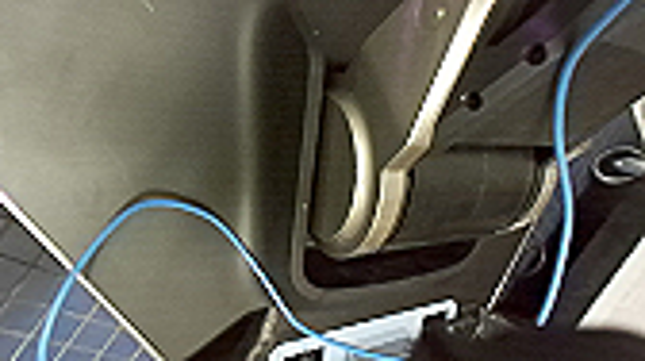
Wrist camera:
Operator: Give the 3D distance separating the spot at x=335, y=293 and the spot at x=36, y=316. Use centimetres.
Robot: 48.6 cm
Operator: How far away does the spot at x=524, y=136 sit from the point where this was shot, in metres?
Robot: 0.196 m
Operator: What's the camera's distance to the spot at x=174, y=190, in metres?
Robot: 0.231 m
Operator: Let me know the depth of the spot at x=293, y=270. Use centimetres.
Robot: 25.4 cm
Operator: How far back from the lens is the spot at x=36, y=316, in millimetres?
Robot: 494 mm
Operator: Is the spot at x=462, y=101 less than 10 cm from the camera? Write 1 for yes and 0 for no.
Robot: 0
